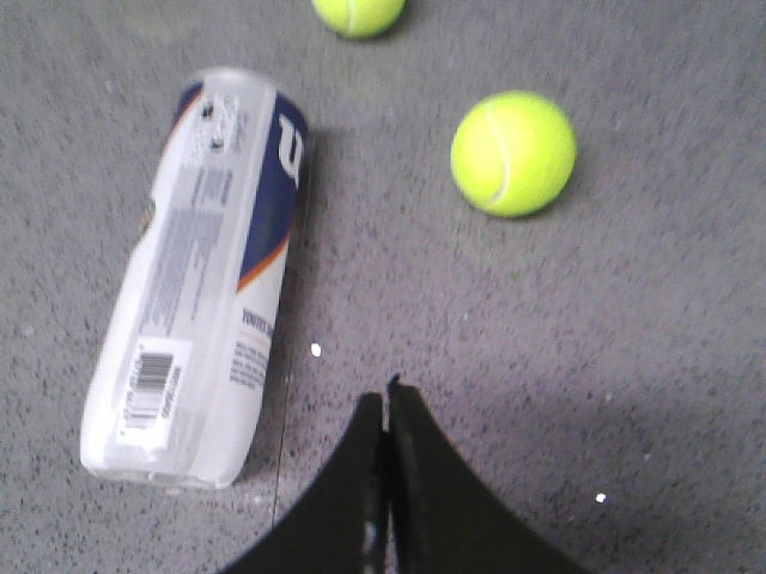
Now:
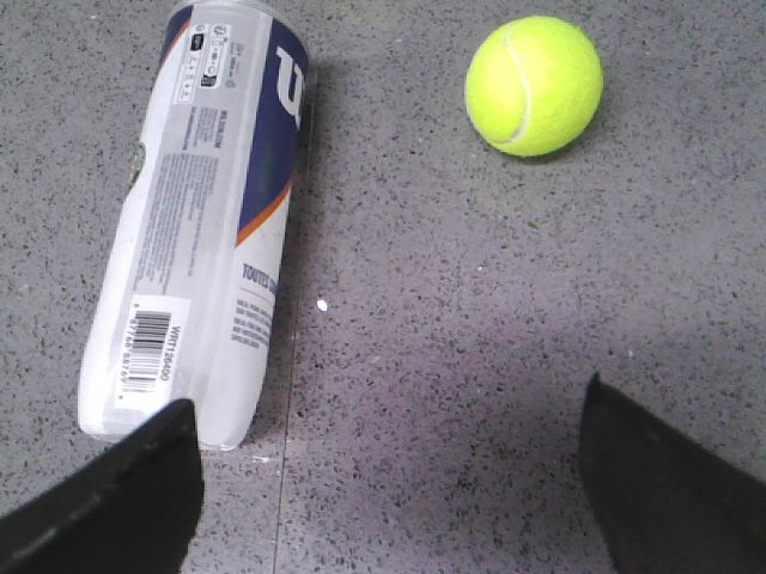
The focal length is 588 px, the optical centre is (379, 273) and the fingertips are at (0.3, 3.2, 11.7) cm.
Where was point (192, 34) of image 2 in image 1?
[202, 104]
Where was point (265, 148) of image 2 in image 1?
[266, 206]
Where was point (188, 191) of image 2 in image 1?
[194, 243]
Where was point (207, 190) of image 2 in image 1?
[212, 242]
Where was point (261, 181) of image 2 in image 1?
[262, 234]
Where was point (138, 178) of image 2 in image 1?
[147, 231]
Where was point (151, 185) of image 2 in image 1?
[159, 237]
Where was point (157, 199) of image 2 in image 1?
[165, 249]
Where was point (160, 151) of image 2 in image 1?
[170, 207]
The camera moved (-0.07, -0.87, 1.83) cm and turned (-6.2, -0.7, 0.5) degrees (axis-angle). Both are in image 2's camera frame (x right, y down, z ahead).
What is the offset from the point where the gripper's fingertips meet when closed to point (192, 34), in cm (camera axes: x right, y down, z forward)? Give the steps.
Match in image 1: (202, 104)
Lens distortion: small
Corrected for the turn = (202, 104) rotated by (6.2, 0.7, -0.5) degrees = (201, 35)
Disparity in x = 201 − 192 = 9 px, too small to triangulate
Depth by eye ≈ 28.7 cm
Right of the camera = (x − centre x) × depth ÷ focal length = (192 − 379) × 28.7 ÷ 588 = -9.1 cm
Down from the camera = (y − centre y) × depth ÷ focal length = (34 − 273) × 28.7 ÷ 588 = -11.7 cm
From the fingertips = (right, down, depth) − fingertips = (-9.1, -11.7, 28.7) − (0.3, 3.2, 11.7) = (-9.4, -14.9, 17.0) cm
Between the fingers? no
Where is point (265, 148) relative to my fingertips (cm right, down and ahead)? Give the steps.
Match in image 1: (266, 206)
Lens distortion: small
Corrected for the turn = (266, 206) rotated by (6.2, 0.7, -0.5) degrees = (271, 142)
Disparity in x = 271 − 265 = 6 px, too small to triangulate
Depth by eye ≈ 27.7 cm
Right of the camera = (x − centre x) × depth ÷ focal length = (265 − 379) × 27.7 ÷ 588 = -5.4 cm
Down from the camera = (y − centre y) × depth ÷ focal length = (148 − 273) × 27.7 ÷ 588 = -5.9 cm
From the fingertips = (right, down, depth) − fingertips = (-5.4, -5.9, 27.7) − (0.3, 3.2, 11.7) = (-5.7, -9.1, 16.0) cm
Between the fingers? no
